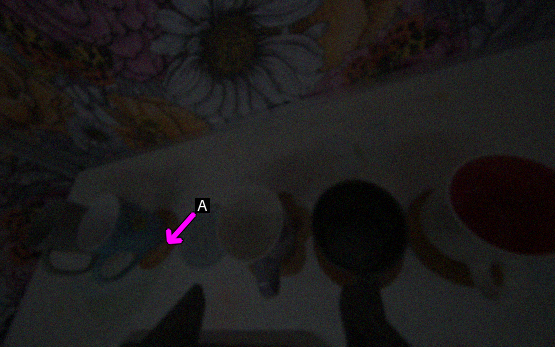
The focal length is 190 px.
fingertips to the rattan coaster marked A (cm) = 34.1
